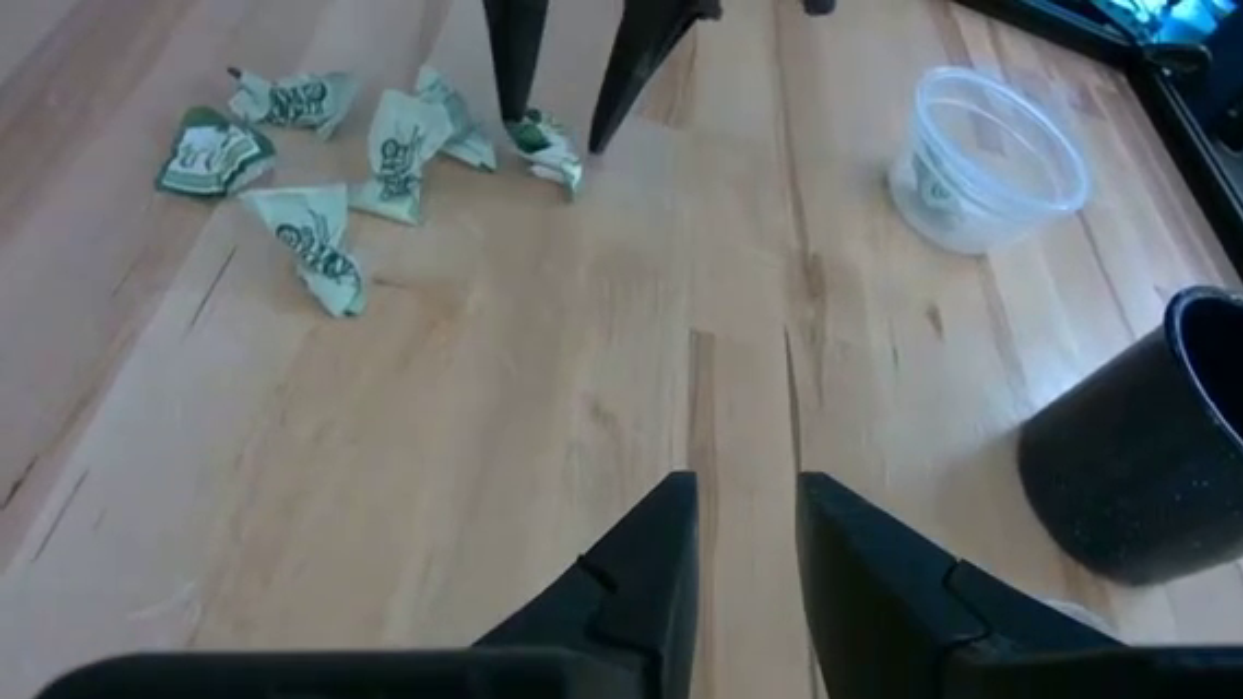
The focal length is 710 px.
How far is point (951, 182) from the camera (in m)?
0.35
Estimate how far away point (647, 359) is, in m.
0.28
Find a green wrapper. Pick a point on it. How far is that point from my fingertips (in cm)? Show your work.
Where the fingertips would meet: at (764, 511), depth ≈ 10.9 cm
Green wrapper: at (409, 129), depth ≈ 26.4 cm
Ahead = object depth − fingertip depth = 26.4 − 10.9 = 15.5 cm
Right of the fingertips ≈ -11.7 cm
Down from the fingertips ≈ -11.6 cm
Straight-line distance = √(ahead² + right² + down²) = √(15.5² + (-11.7)² + (-11.6)²) = 22.6 cm
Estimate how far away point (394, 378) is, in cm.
23.6
